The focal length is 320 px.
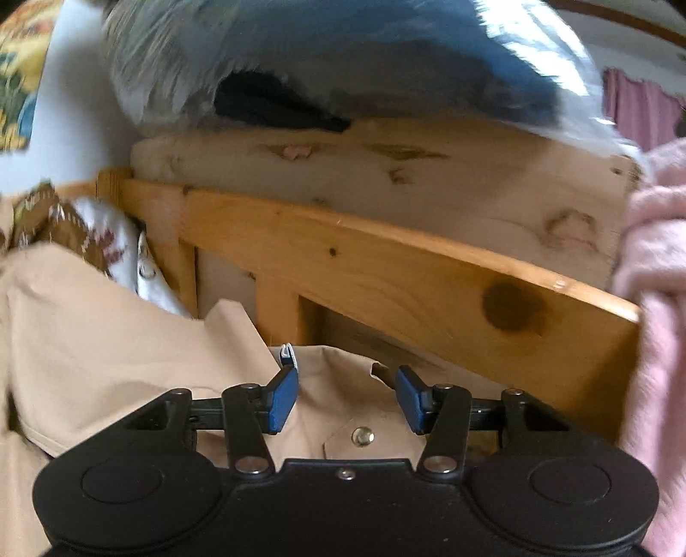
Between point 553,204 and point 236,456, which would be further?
point 553,204

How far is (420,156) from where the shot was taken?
0.208m

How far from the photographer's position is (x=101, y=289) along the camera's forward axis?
8.07 inches

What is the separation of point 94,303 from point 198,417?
7.31 inches

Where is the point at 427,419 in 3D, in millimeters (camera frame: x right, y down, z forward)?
(24, 40, 96)

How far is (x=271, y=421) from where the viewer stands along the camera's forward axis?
0.318ft

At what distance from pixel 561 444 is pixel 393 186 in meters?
0.203

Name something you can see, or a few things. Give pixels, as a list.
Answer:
- pink fleece cloth (656,300)
- wooden bed rail (386,266)

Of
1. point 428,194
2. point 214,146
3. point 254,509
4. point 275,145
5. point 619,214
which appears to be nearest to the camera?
point 254,509

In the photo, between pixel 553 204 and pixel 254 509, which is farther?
pixel 553 204

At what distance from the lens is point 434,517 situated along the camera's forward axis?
0.136 feet

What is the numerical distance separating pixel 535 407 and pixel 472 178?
0.162m

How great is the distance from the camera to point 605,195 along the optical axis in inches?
5.77

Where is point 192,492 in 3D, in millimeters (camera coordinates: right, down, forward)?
(-28, 35, 44)

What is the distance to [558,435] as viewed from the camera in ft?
0.192

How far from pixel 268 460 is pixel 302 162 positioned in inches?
9.80

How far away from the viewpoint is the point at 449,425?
73 mm

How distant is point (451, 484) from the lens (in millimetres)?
50
